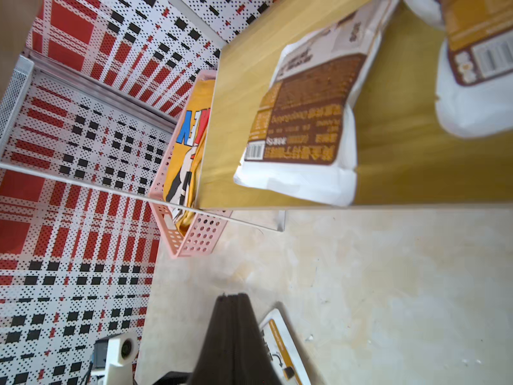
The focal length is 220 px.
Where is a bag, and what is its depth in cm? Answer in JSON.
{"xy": [299, 155], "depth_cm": 12.4}
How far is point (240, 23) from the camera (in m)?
0.442
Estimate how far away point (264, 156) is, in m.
0.145
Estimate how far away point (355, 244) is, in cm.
26.0
